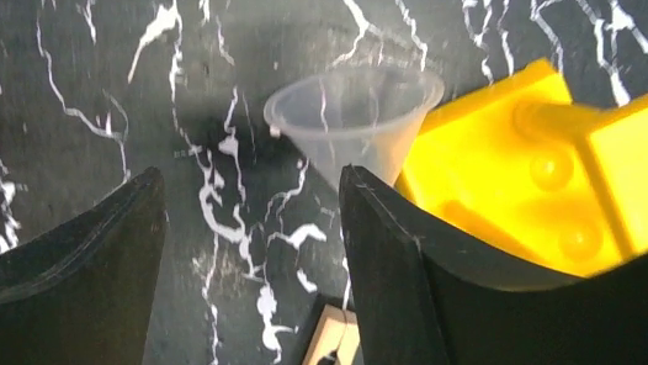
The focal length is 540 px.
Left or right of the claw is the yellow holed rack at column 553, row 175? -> Right, no doubt.
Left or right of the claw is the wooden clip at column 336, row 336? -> Right, no doubt.
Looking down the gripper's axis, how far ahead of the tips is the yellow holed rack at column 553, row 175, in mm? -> About 30 mm.
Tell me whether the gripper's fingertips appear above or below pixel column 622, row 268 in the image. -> In the image, the gripper's fingertips are above pixel column 622, row 268.
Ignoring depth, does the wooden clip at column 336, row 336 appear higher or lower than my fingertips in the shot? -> In the shot, the wooden clip at column 336, row 336 appears lower than the fingertips.
